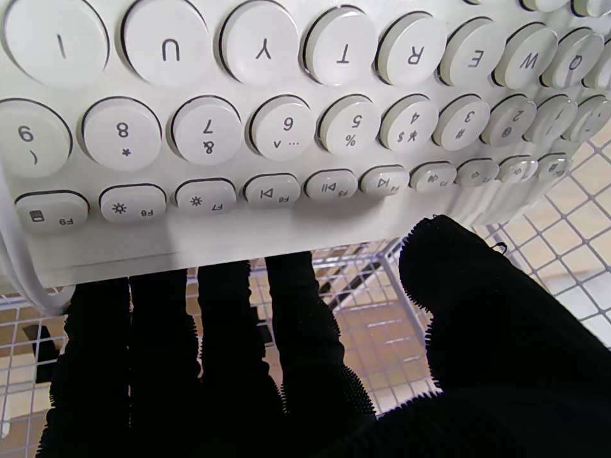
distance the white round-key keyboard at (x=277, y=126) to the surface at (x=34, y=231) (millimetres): 59
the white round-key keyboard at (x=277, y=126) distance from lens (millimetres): 74
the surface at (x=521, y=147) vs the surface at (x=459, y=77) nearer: surface at (x=459, y=77)
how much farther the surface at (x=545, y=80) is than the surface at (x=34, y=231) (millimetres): 20
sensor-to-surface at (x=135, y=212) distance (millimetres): 77
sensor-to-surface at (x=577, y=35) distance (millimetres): 85
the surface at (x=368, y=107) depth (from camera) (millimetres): 78
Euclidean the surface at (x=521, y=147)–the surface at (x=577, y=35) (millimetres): 30
